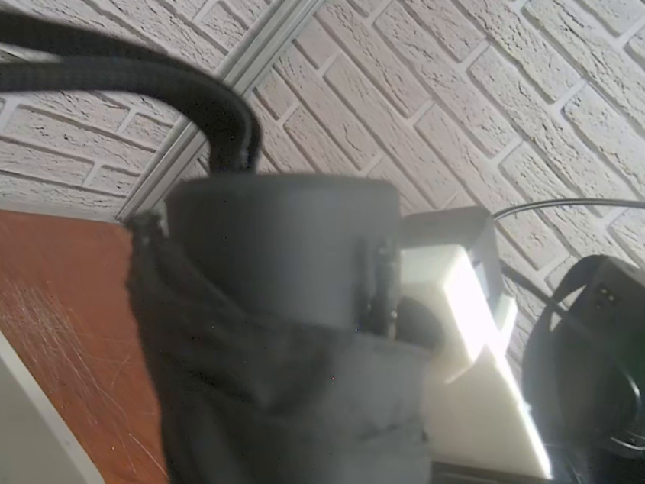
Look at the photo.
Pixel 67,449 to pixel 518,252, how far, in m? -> Somewhere around 0.591 m.
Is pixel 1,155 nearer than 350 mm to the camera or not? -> no
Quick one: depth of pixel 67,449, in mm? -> About 290 mm from the camera.
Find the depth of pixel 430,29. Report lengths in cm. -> 74.4 cm, roughly.
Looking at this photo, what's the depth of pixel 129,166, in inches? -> The camera is 33.1 in from pixel 129,166.
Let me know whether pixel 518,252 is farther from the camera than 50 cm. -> yes
